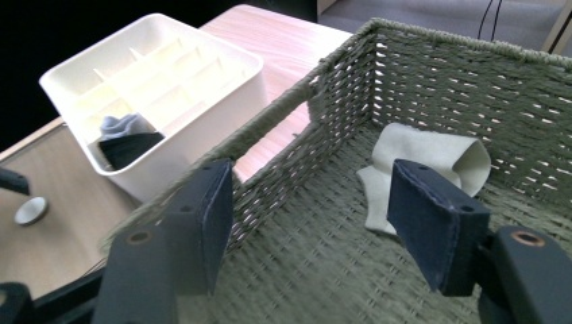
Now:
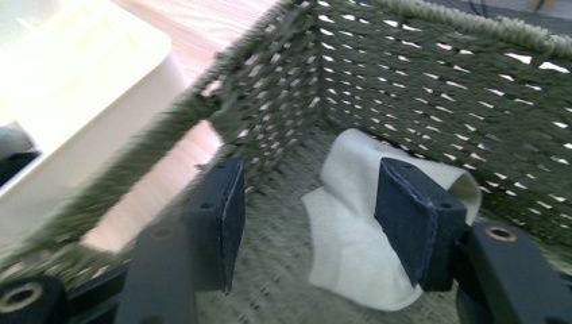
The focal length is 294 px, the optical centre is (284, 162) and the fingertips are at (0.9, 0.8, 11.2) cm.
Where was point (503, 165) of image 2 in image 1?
[505, 142]
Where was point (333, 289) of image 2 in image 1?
[385, 229]
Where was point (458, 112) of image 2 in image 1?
[472, 105]
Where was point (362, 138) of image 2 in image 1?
[403, 126]
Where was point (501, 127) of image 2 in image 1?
[501, 112]
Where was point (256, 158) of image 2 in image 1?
[325, 140]
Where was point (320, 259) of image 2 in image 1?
[373, 210]
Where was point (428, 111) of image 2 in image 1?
[451, 106]
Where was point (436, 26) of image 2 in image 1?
[456, 47]
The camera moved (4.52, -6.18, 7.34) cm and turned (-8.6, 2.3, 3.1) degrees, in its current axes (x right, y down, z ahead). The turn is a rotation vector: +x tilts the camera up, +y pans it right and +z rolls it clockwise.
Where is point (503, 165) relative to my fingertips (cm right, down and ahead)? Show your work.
Match in image 1: (505, 142)
Lens distortion: small
With the camera's turn undone = (505, 142) rotated by (8.6, -2.3, -3.1) degrees = (490, 86)
Parallax in y = 86 - 165 = -79 px
Pixels from centre = 86 - 162 = -76 px
Depth = (focal length * move down - pixels from centre * move ahead) / parallax = (294 * (-6.18) - (-76) * 7.34) / (-79) = (-1816.92 - (-557.84)) / (-79) = -1259.08 / (-79) = 15.9 cm
Right of the camera ~ 12.0 cm
Down from the camera ~ 0.2 cm
From the fingertips = (right, down, depth) - fingertips = (12.0, 0.2, 15.9) - (0.9, 0.8, 11.2) = (11.1, -0.6, 4.7) cm
If I closed now, would that point be between the fingertips? no
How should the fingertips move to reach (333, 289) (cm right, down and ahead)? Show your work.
Match in image 1: (385, 229)
Lens distortion: small
With the camera's turn undone = (385, 229) rotated by (8.6, -2.3, -3.1) degrees = (372, 178)
Parallax in y = 178 - 289 = -111 px
Pixels from centre = 178 - 162 = 16 px
Depth = (focal length * move down - pixels from centre * move ahead) / parallax = (294 * (-6.18) - 16 * 7.34) / (-111) = (-1816.92 - 117.44) / (-111) = -1934.36 / (-111) = 17.4 cm
Right of the camera = (x - centre x) * depth / focal length = (333 - 284) * 17.4 / 294 = 2.9 cm
Down from the camera = (y - centre y) * depth / focal length = (289 - 162) * 17.4 / 294 = 7.5 cm
From the fingertips = (right, down, depth) - fingertips = (2.9, 7.5, 17.4) - (0.9, 0.8, 11.2) = (2.0, 6.7, 6.2) cm
If I closed now, would that point be between the fingertips? no
